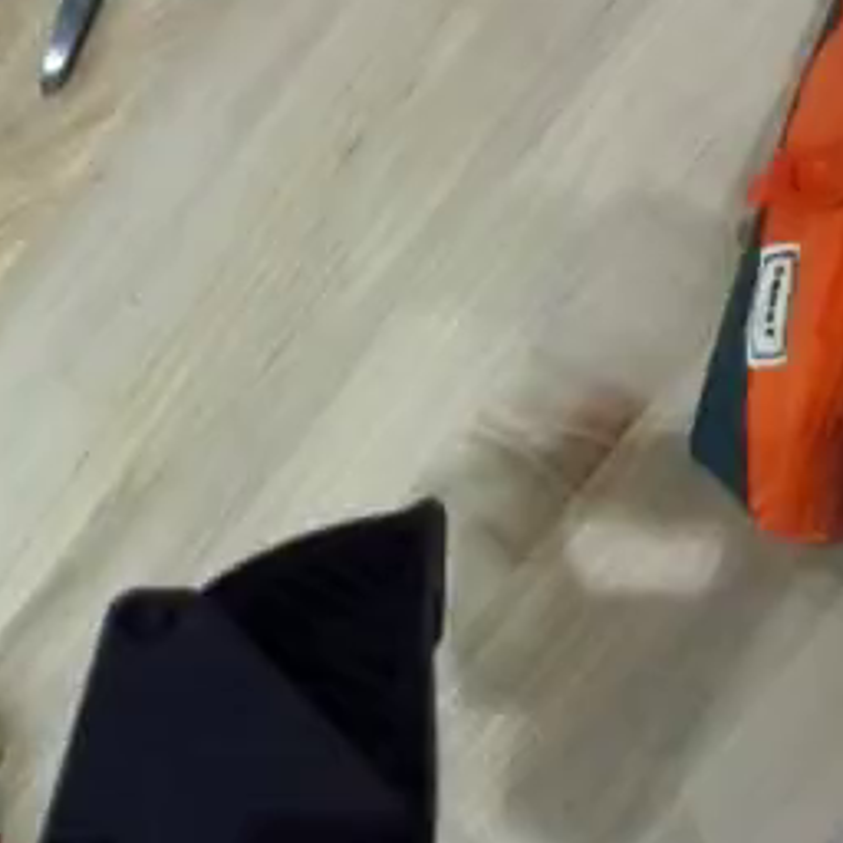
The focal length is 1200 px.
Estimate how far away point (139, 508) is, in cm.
45.5
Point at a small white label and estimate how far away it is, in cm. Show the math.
Location: (782, 255)
Edges: (762, 368), (780, 244)
Size in pixels = √((780 - 762)² + (368 - 244)²) = 125 px
Real size ≈ 3.7 cm
Distance = focal length · real size / size in pixels = 1200 · 3.7 / 125 = 35.5 cm
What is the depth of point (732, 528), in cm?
41.0
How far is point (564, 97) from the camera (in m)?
0.434
